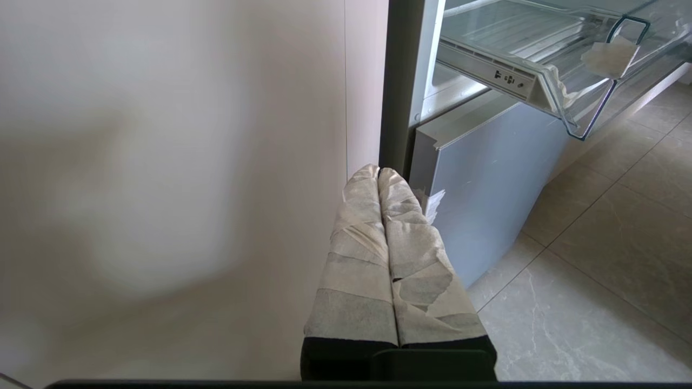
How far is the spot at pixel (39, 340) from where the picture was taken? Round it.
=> Roughly 0.38 m from the viewpoint.
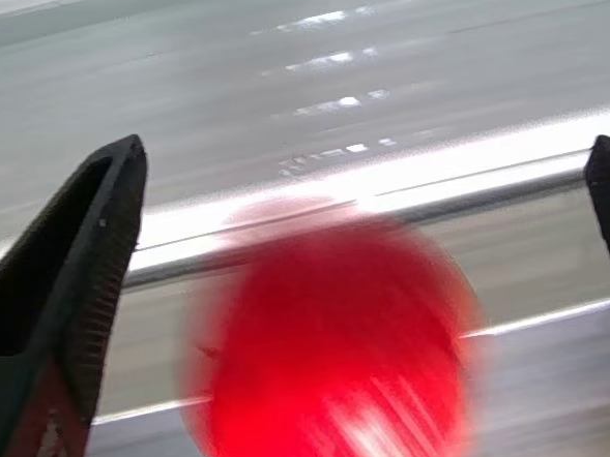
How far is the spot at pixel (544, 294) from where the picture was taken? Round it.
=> Roughly 0.32 m from the viewpoint.
